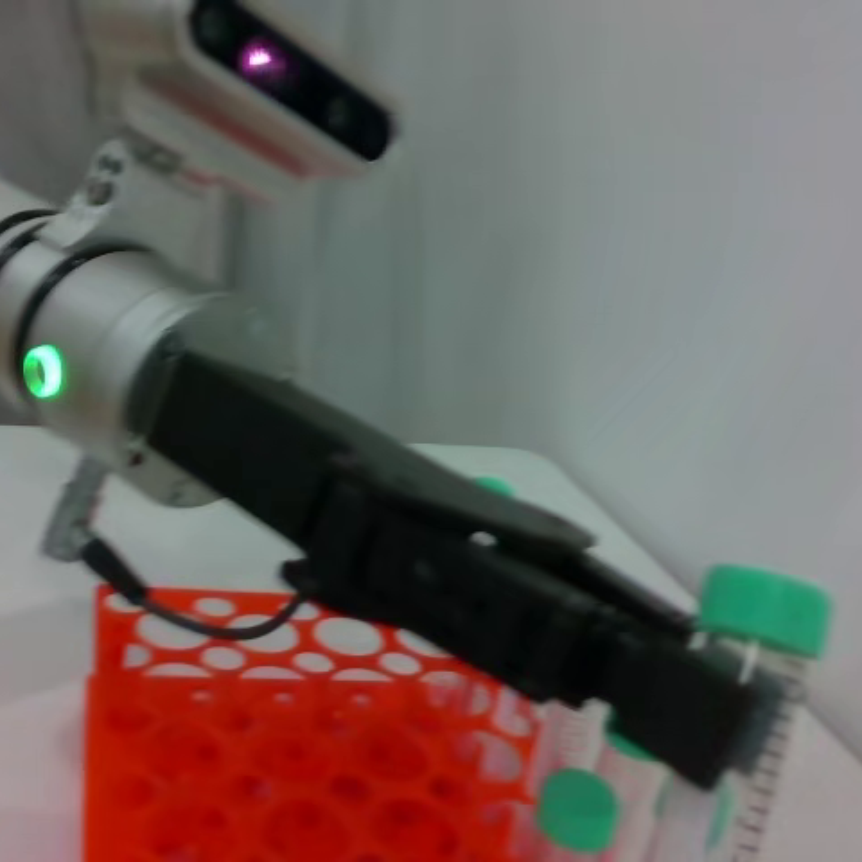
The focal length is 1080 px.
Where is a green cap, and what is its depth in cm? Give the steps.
Pixel: (579, 809)
Opposite edges: (539, 803), (616, 818)
Span in the image = √((616 − 539)² + (818 − 803)²) = 78 px
Physical span ≈ 2.0 cm
Depth = focal length × physical span ÷ span in the image = 1080 × 2.0 ÷ 78 = 27.7 cm
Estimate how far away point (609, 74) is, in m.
0.699
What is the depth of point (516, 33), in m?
0.801
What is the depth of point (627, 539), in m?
0.660
